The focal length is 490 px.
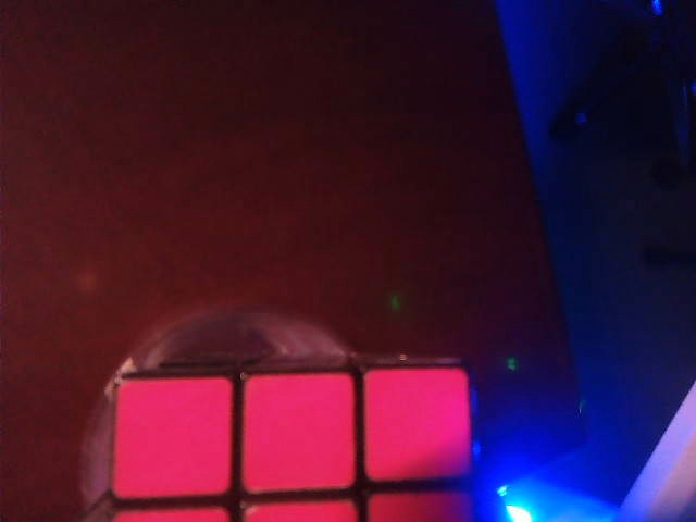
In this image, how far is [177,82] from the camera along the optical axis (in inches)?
8.74

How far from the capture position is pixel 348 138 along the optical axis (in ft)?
0.833

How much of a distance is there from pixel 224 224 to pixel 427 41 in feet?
0.504

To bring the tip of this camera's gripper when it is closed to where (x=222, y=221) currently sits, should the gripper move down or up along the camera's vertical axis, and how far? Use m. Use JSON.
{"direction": "up", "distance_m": 0.057}

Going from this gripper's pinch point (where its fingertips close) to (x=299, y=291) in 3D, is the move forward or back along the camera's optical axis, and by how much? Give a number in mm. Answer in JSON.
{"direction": "forward", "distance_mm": 144}

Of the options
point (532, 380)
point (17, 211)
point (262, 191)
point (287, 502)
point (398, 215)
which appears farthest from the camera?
point (532, 380)

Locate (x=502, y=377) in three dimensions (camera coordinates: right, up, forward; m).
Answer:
(0.083, -0.066, 0.283)

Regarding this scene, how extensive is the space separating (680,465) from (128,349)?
381 millimetres

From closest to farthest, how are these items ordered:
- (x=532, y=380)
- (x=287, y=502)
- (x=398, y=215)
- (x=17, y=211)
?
1. (x=287, y=502)
2. (x=17, y=211)
3. (x=398, y=215)
4. (x=532, y=380)

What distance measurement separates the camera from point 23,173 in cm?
19.6

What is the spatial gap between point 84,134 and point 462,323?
0.205 meters

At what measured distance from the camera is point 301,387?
7.8cm

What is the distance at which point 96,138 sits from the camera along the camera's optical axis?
8.16 inches

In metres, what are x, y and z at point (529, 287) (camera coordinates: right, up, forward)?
(0.102, -0.015, 0.294)

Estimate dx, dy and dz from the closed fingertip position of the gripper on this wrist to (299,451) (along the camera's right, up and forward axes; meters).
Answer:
(0.000, 0.009, -0.020)

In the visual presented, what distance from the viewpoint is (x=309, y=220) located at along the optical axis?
0.797 feet

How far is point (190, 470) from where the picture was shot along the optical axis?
73 millimetres

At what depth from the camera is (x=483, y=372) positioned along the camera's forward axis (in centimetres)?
27.7

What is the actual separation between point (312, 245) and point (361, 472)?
17.3cm

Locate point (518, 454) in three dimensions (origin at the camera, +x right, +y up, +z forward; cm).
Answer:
(9.2, -11.0, 28.4)

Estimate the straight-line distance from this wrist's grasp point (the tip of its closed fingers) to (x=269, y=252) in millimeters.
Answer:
149

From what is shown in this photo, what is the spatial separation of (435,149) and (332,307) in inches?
4.17

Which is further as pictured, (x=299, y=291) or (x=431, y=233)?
(x=431, y=233)

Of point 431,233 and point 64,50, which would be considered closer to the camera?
point 64,50

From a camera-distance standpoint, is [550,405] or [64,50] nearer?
[64,50]

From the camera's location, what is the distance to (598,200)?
109.3cm

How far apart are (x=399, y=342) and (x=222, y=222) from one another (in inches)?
4.26
